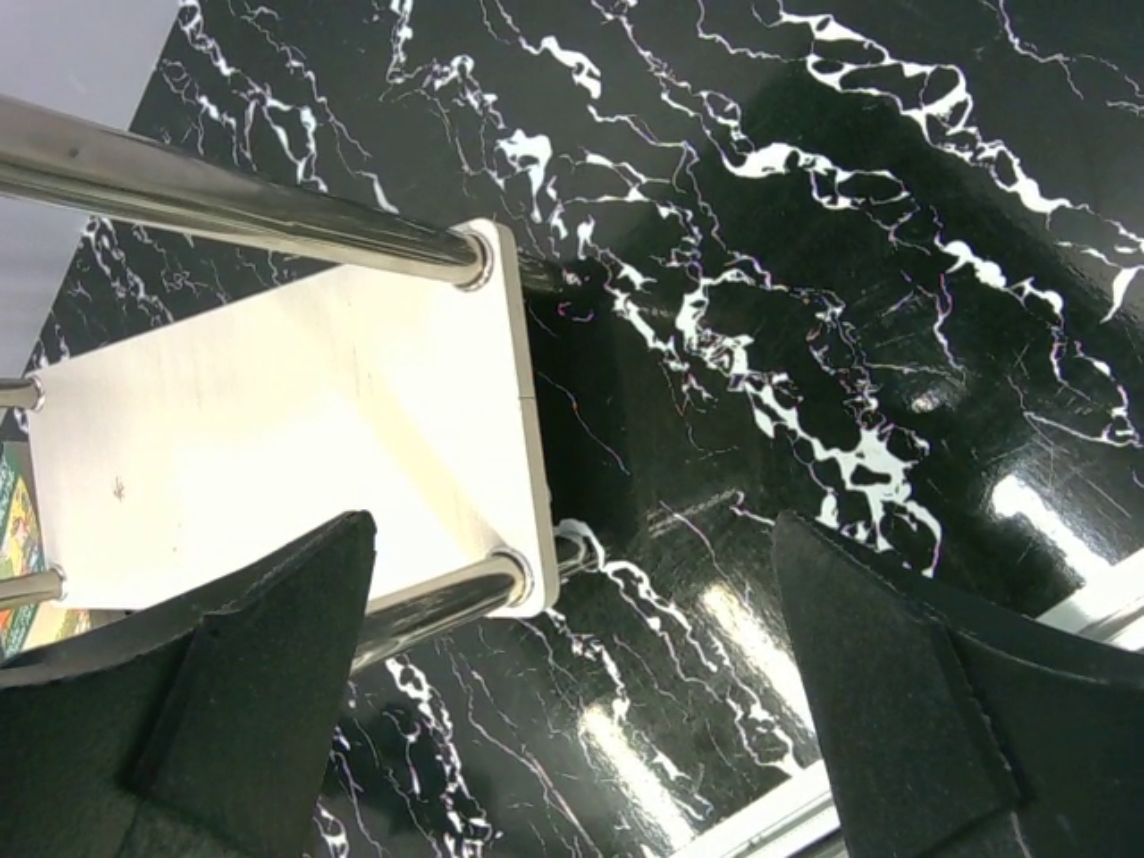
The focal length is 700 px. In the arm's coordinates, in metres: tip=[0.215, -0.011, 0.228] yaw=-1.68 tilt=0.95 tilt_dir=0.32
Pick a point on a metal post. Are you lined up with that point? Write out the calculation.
Metal post: at (61, 159)
Spot straight below the gripper: (804, 458)
Error right in the image ≈ -0.133 m
Error up in the image ≈ 0.092 m
Image right, in the arm's axes = (cos(yaw), sin(yaw)) = (cos(-1.68), sin(-1.68)) = (-0.109, -0.994)
Image up, in the arm's axes = (-sin(yaw), cos(yaw)) = (0.994, -0.109)
Move = error right * image right + error up * image up = -0.133 * (-0.109, -0.994) + 0.092 * (0.994, -0.109) = (0.106, 0.122) m
Target = tip + move = (0.215, -0.011) + (0.106, 0.122) = (0.321, 0.111) m
Length of the move = sqrt(0.106^2 + 0.122^2) = 0.162 m
Lined up (within 0.02 m)? 0.162 >= 0.02, so no
